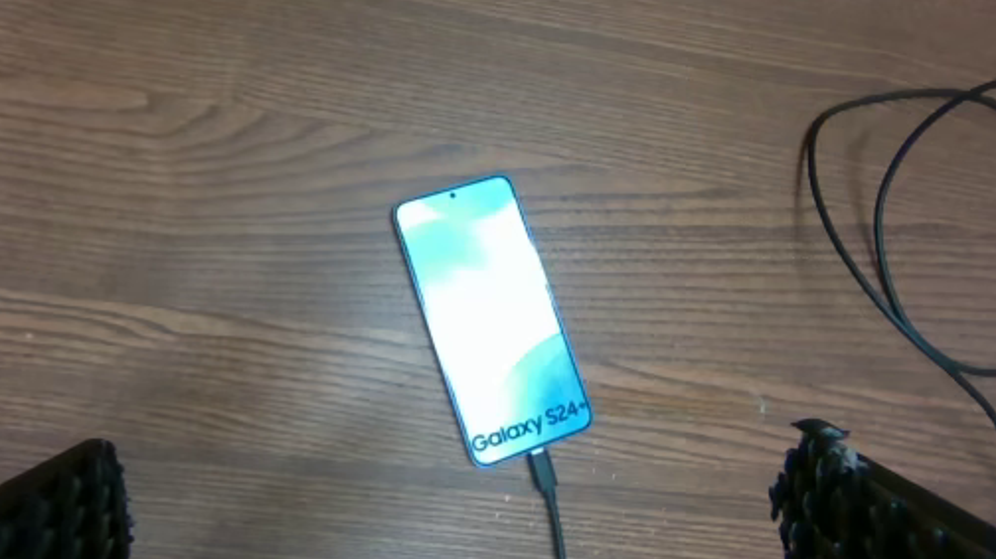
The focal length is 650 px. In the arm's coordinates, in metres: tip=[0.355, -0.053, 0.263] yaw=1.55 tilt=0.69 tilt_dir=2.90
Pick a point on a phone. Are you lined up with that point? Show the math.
Phone: pixel (479, 277)
Going straight down, the gripper lands at: (343, 410)
Error right in the image ≈ 0.074 m
Error up in the image ≈ 0.076 m
Image right, in the arm's axes = (cos(yaw), sin(yaw)) = (cos(1.55), sin(1.55)) = (0.021, 1.000)
Image up, in the arm's axes = (-sin(yaw), cos(yaw)) = (-1.000, 0.021)
Move = error right × image right + error up × image up = 0.074 × (0.021, 1.000) + 0.076 × (-1.000, 0.021) = (-0.074, 0.076) m
New position = tip + move = (0.355, -0.053) + (-0.074, 0.076) = (0.281, 0.023) m
Length of the move = √((-0.074)² + 0.076²) = 0.106 m
Lined up (within 0.02 m)? 0.106 ≥ 0.02, so no
